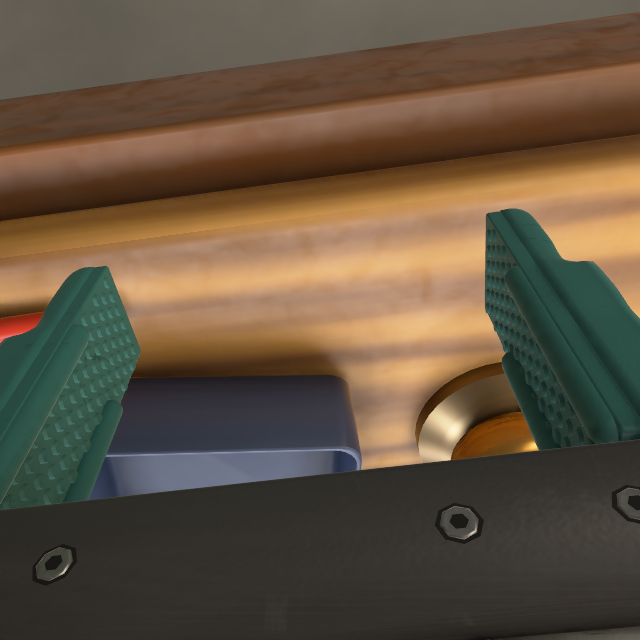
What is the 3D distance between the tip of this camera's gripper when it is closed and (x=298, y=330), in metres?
0.230

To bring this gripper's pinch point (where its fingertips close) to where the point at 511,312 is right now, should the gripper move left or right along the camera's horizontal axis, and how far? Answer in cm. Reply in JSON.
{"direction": "right", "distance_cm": 4.7}

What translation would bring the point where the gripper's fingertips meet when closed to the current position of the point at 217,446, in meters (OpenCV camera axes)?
(-0.056, 0.084, 0.191)

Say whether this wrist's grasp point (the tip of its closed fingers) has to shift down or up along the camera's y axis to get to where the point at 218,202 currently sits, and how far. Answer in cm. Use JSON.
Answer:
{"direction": "up", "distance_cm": 6.1}

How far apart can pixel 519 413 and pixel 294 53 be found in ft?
2.990

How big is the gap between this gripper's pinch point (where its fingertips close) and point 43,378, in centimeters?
6.7

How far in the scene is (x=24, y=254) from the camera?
338mm

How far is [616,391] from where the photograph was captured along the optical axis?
86 mm

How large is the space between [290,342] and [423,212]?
121 mm

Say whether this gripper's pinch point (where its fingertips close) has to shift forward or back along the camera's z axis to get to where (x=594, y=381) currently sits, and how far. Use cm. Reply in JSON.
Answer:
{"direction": "back", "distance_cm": 6.5}

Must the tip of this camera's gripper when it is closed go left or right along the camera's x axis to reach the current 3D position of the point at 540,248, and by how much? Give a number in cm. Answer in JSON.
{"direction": "right", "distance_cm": 5.1}

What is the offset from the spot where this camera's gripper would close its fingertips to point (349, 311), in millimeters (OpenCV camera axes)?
(24, 3, 223)

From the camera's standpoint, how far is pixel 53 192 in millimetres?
367

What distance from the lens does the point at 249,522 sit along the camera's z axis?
0.064m

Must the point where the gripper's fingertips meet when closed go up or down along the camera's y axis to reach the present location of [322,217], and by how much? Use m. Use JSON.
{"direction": "up", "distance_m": 0.050}

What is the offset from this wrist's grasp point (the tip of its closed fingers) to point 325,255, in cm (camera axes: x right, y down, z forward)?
(0.8, -3.0, 19.7)

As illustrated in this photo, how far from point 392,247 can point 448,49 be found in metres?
0.172

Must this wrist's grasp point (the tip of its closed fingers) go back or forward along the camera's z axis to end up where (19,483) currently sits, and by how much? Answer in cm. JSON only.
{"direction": "back", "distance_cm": 5.2}

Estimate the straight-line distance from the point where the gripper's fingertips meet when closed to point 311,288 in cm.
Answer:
21.0

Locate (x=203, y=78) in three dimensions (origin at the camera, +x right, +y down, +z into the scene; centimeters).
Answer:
(-8.6, -17.8, 43.1)
